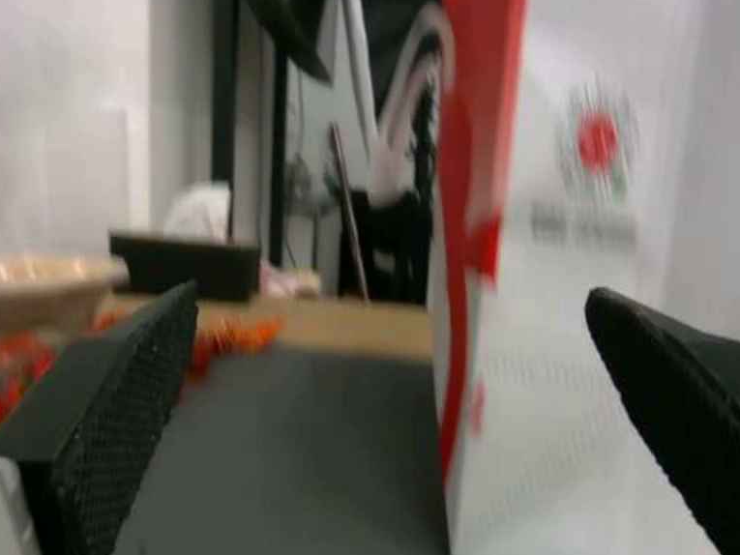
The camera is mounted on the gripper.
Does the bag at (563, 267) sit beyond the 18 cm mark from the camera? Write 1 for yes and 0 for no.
1
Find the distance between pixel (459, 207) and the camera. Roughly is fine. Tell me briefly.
28 cm, roughly.
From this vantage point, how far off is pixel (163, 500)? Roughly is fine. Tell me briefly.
Maybe 31 cm.
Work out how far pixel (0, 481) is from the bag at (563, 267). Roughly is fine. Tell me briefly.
Roughly 25 cm.
